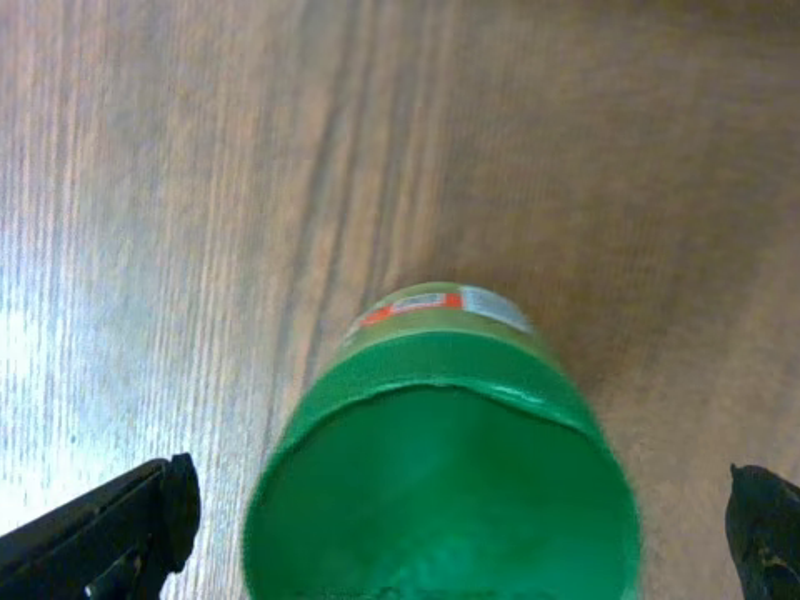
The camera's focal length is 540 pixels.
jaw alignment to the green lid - 0 mm to the left; 15 mm up
